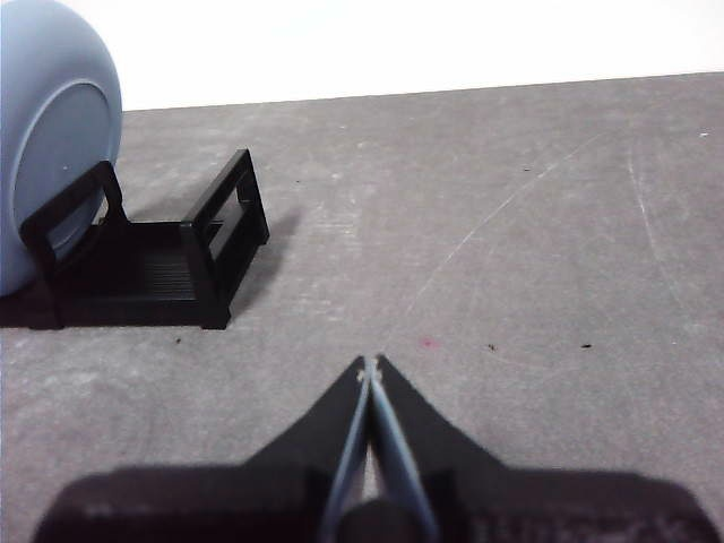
How far into the scene is point [491, 350], counting from the camera?
A: 92.7 centimeters B: 52.5 centimeters C: 29.7 centimeters
C
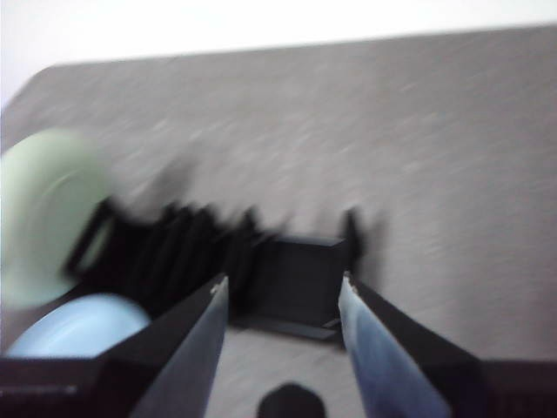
How far into the scene is point [459, 160], counting from the camera?
A: 46.7 centimeters B: 30.4 centimeters
A
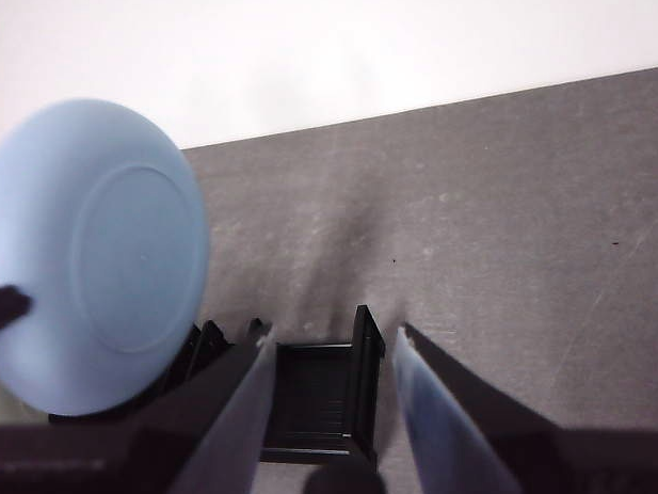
How far into the scene is point [470, 242], counting from the camera?
A: 112.5 centimeters B: 53.9 centimeters C: 12.4 centimeters D: 25.8 centimeters
B
